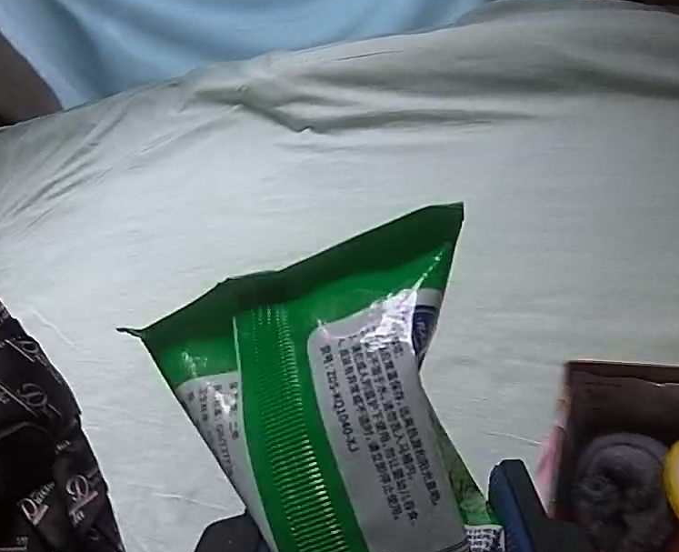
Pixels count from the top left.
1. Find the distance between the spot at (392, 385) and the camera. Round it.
Around 9 cm.
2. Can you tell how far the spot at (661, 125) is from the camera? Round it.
The spot at (661, 125) sits about 49 cm away.
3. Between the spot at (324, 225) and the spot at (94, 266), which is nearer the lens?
The spot at (324, 225) is closer.
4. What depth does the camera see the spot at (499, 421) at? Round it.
It's about 38 cm away.
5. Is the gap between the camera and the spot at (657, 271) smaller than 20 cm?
no
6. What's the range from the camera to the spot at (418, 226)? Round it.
I'd estimate 11 cm.
